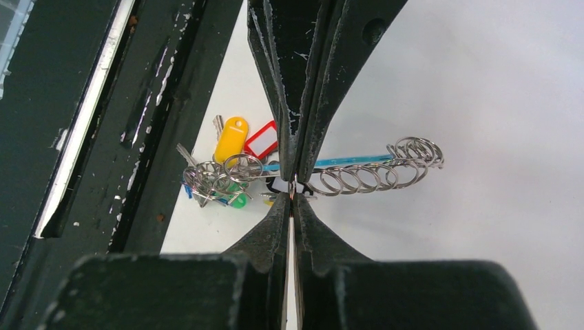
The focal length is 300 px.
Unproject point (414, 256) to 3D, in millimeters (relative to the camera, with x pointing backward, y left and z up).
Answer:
(-314, -127, -97)

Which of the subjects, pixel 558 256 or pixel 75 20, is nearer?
pixel 75 20

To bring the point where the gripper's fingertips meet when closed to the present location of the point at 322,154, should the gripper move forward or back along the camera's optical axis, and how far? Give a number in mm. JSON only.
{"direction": "forward", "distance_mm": 150}

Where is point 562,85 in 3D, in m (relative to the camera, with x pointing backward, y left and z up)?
(-0.363, -0.332, 0.099)

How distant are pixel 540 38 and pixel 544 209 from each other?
0.208 metres

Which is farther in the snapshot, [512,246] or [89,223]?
[512,246]

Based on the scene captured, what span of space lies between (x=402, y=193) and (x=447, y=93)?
0.126 metres

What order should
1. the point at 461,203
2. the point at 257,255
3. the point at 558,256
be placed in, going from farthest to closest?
the point at 558,256 → the point at 461,203 → the point at 257,255

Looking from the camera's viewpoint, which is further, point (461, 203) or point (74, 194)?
point (461, 203)

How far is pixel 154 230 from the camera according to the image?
0.274 meters

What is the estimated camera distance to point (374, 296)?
1.22 inches

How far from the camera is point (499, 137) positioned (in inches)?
13.45

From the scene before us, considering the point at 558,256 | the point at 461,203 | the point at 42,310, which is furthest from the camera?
the point at 558,256

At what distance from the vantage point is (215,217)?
0.275m

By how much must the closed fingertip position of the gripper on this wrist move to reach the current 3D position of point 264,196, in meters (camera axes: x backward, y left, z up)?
(-0.136, 0.028, -0.013)

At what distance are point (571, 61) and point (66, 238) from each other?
584 millimetres

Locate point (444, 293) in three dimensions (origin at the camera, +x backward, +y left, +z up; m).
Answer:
(-0.031, -0.016, -0.014)

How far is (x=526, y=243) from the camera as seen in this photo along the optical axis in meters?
0.343

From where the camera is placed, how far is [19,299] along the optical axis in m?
0.238

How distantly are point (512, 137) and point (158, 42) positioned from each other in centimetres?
39.6

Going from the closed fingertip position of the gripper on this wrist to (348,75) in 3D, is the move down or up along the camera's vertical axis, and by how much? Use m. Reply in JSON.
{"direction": "up", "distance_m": 0.050}

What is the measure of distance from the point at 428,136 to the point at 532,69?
0.169 metres

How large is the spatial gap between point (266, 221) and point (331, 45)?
64 mm

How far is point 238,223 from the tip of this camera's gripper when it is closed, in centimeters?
14.5

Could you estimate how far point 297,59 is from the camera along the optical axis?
0.102 metres

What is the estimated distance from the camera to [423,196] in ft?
1.047

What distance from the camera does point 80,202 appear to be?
0.251 meters
